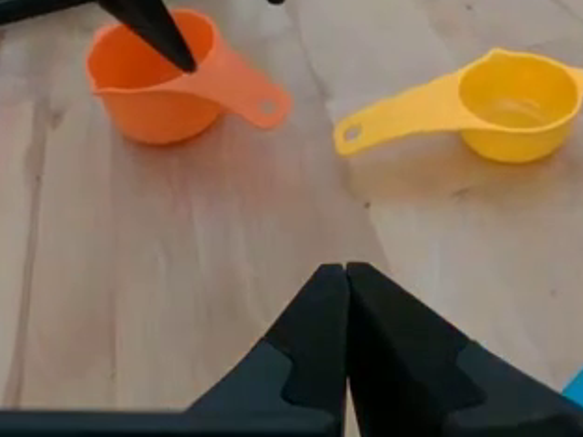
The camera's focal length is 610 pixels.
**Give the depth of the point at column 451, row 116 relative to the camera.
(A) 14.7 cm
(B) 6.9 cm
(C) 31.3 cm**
C

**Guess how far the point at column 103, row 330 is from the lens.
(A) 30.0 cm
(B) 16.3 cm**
A

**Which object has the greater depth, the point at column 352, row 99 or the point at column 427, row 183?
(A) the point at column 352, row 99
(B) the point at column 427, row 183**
A

